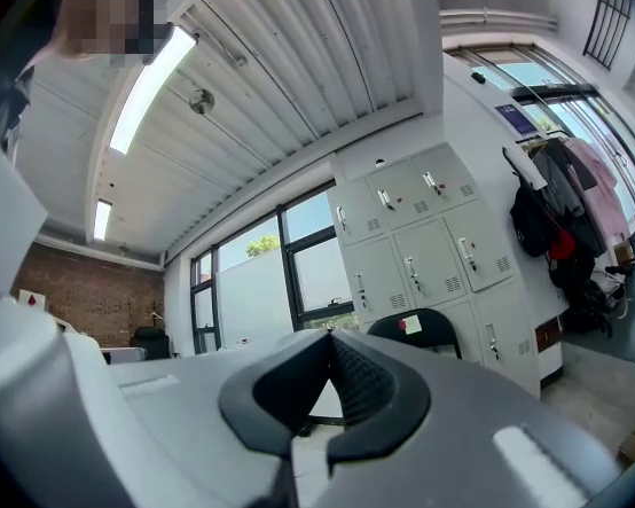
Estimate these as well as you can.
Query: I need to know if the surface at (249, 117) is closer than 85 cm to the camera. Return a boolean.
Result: false
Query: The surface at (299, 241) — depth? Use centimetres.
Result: 206.8 cm
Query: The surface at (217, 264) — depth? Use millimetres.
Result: 2952 mm
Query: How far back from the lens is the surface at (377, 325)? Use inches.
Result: 31.5 in
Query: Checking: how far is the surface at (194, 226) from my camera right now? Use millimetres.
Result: 2871 mm
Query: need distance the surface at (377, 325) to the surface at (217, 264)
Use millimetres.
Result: 3029 mm
